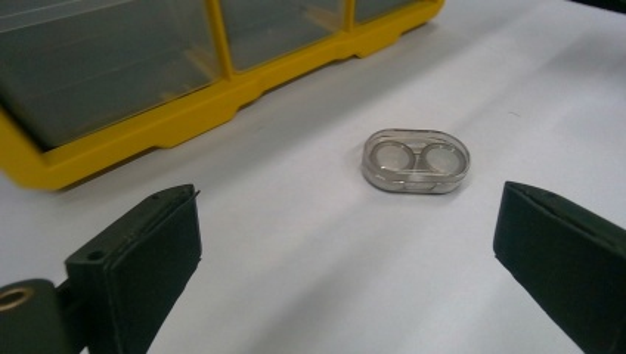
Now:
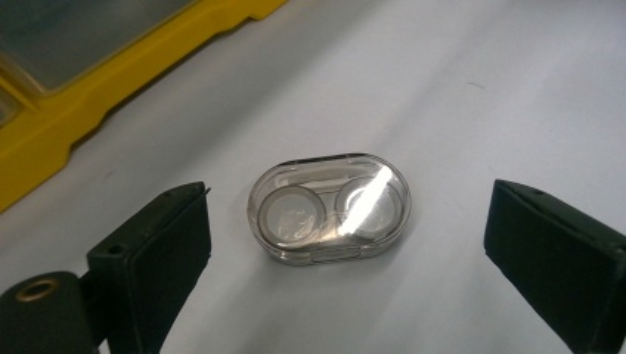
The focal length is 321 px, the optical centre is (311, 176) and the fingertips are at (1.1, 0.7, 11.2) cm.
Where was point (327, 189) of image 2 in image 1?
[415, 147]
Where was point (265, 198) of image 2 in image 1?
[375, 145]
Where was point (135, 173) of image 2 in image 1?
[278, 129]
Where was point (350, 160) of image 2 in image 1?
[431, 134]
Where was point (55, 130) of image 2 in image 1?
[238, 93]
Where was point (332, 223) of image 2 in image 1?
[418, 164]
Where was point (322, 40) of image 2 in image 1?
[404, 75]
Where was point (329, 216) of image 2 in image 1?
[416, 160]
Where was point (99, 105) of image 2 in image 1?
[262, 85]
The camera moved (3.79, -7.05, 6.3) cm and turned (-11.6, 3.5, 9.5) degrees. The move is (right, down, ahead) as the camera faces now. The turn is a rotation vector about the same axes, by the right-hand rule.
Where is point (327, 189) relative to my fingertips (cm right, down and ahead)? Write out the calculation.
Same point in image 1: (415, 147)
Lens distortion: small
Corrected for the turn = (415, 147) rotated by (11.6, -3.5, -9.5) degrees = (386, 65)
Parallax in y = 65 − 189 = -124 px
Pixels from centre = 65 − 176 = -111 px
Depth = (focal length × move down − pixels from centre × move ahead) ÷ parallax = (321 × (-7.05) − (-111) × 6.3) ÷ (-124) = (-2263.05 − (-699.3)) ÷ (-124) = -1563.75 ÷ (-124) = 12.6 cm
Right of the camera = (x − centre x) × depth ÷ focal length = (327 − 311) × 12.6 ÷ 321 = 0.6 cm
Down from the camera = (y − centre y) × depth ÷ focal length = (189 − 176) × 12.6 ÷ 321 = 0.5 cm
Offset = (right, down, depth) − fingertips = (0.6, 0.5, 12.6) − (1.1, 0.7, 11.2) = (-0.5, -0.2, 1.4) cm
Between the fingers? maybe
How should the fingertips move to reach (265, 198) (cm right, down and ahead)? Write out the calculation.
Same point in image 1: (375, 145)
Lens distortion: small
Corrected for the turn = (375, 145) rotated by (11.6, -3.5, -9.5) degrees = (346, 69)
Parallax in y = 69 − 198 = -129 px
Pixels from centre = 69 − 176 = -107 px
Depth = (focal length × move down − pixels from centre × move ahead) ÷ parallax = (321 × (-7.05) − (-107) × 6.3) ÷ (-129) = (-2263.05 − (-674.1)) ÷ (-129) = -1588.95 ÷ (-129) = 12.3 cm
Right of the camera = (x − centre x) × depth ÷ focal length = (265 − 311) × 12.3 ÷ 321 = -1.8 cm
Down from the camera = (y − centre y) × depth ÷ focal length = (198 − 176) × 12.3 ÷ 321 = 0.8 cm
Offset = (right, down, depth) − fingertips = (-1.8, 0.8, 12.3) − (1.1, 0.7, 11.2) = (-2.9, 0.1, 1.1) cm
Between the fingers? maybe
